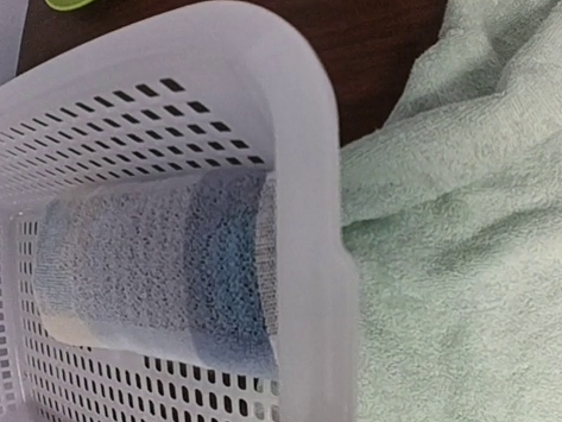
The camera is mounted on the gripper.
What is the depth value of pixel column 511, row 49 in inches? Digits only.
6.4
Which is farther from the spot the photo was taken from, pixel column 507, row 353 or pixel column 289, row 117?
pixel column 507, row 353
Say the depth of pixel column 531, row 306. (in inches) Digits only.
6.5
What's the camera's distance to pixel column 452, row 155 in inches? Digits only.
6.4
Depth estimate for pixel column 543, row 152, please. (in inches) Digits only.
6.3
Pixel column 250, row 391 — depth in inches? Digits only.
7.4
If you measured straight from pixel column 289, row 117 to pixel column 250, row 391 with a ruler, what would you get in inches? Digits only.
6.0
